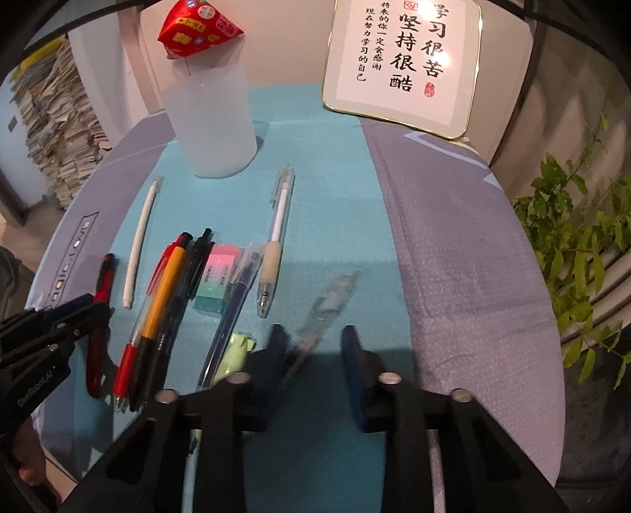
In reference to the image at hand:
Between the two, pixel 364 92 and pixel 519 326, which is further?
pixel 364 92

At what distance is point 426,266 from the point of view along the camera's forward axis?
15.2cm

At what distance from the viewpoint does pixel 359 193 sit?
0.614 feet

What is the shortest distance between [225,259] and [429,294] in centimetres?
13.1

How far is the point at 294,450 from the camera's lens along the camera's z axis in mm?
99

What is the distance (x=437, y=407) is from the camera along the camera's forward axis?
0.193 ft

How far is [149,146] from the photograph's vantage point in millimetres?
260

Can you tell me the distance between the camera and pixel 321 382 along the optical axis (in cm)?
11.8

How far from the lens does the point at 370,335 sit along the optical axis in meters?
0.130

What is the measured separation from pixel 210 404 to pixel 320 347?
76 mm

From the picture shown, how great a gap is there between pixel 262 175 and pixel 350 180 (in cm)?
7.8

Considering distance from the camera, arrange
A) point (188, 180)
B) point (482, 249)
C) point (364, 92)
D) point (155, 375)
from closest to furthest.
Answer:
1. point (155, 375)
2. point (482, 249)
3. point (188, 180)
4. point (364, 92)

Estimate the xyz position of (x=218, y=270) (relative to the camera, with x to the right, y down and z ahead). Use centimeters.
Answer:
(-5.9, 0.0, 14.4)

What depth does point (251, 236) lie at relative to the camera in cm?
16.8

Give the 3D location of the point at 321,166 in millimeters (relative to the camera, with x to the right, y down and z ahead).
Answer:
(7, -94, 207)

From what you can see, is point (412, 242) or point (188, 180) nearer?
point (412, 242)

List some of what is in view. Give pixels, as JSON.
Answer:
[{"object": "blurred clear pen", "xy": [327, 312]}]
